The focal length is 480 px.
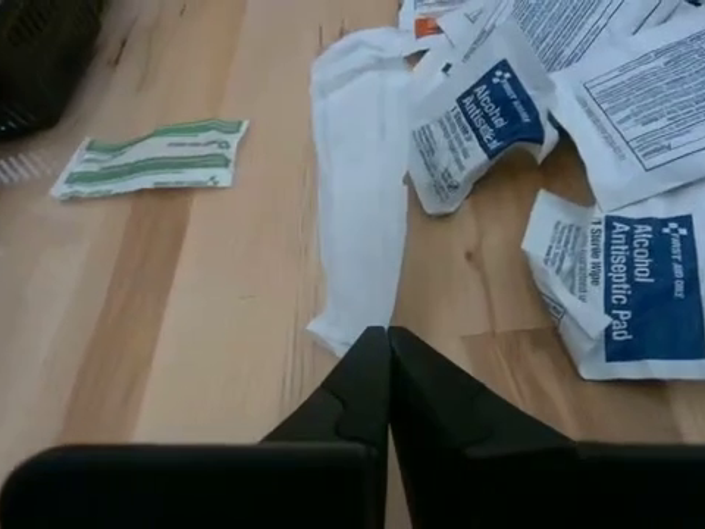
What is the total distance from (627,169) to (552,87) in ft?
0.114

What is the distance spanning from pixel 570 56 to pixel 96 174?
192mm

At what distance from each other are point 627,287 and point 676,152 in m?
0.036

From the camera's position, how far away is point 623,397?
0.101 metres

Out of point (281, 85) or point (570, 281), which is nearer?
point (570, 281)

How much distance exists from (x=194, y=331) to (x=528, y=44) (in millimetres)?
132

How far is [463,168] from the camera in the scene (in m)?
0.138

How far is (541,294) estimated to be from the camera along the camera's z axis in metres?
0.119

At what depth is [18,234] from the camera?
20.2 centimetres

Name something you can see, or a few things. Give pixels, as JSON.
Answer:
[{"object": "plain white oblong packet", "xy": [350, 193]}]

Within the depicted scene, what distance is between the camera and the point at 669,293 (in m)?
0.103

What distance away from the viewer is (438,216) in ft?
0.463

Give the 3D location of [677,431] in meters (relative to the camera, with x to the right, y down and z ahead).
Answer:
(0.065, 0.033, 0.095)

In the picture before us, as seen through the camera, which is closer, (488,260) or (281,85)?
(488,260)

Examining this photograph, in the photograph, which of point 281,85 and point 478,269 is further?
point 281,85

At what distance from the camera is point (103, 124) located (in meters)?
0.233

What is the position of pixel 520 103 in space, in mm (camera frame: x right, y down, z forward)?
(48, -46, 135)

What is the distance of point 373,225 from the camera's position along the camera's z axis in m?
0.132
